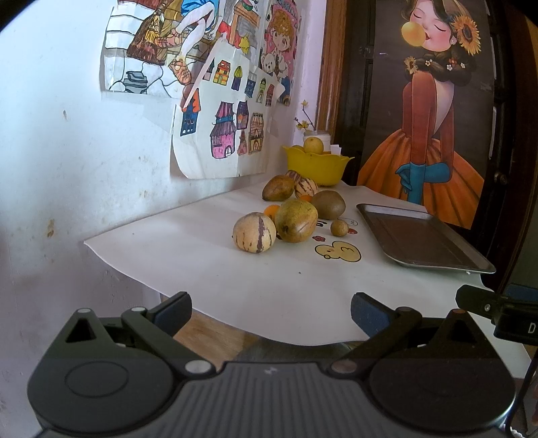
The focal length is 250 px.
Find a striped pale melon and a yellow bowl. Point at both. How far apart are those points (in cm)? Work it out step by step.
Striped pale melon: at (254, 233), depth ≈ 26.3 cm
Yellow bowl: at (316, 165), depth ≈ 66.1 cm
Difference across the image ≈ 23.7 cm
Depth difference = 66.1 − 26.3 = 39.8 cm
Straight-line distance = √(difference across the image² + depth difference²) = √(23.7² + 39.8²) = 46.3 cm
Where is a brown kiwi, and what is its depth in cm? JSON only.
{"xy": [328, 205], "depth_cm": 41.7}
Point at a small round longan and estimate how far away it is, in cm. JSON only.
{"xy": [340, 228], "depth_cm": 35.5}
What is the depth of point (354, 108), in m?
0.917
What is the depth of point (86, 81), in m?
0.175
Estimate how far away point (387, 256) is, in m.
0.316
